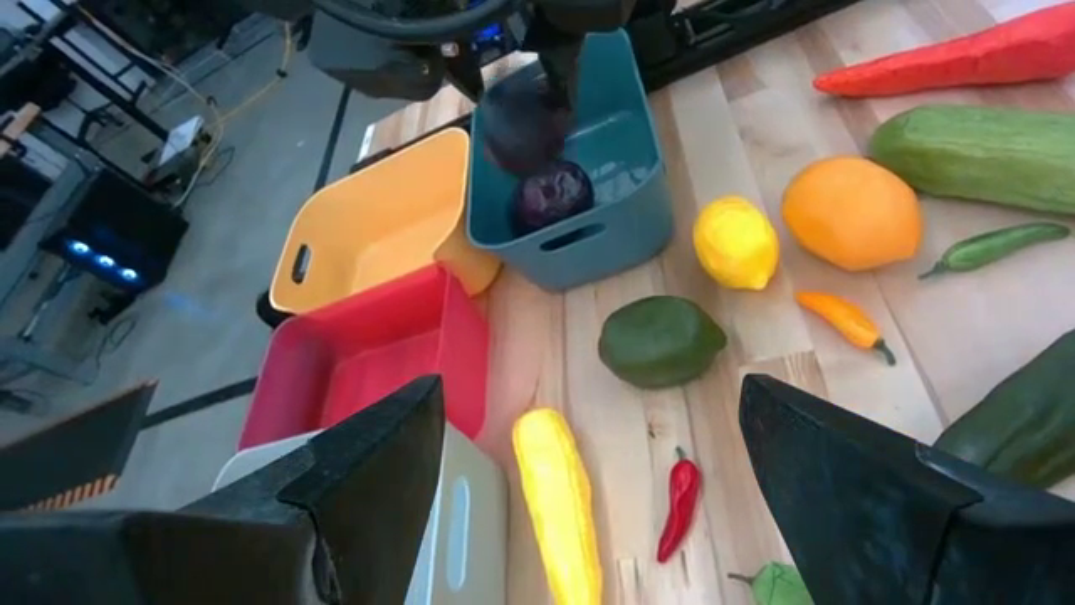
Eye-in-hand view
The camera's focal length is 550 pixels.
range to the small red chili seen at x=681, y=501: 0.293 meters.
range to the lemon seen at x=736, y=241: 0.328 meters.
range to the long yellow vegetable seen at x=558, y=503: 0.301 meters.
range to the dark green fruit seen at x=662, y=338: 0.318 meters.
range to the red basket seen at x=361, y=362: 0.492 meters.
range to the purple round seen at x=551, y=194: 0.417 meters.
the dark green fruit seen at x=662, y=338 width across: 0.062 meters.
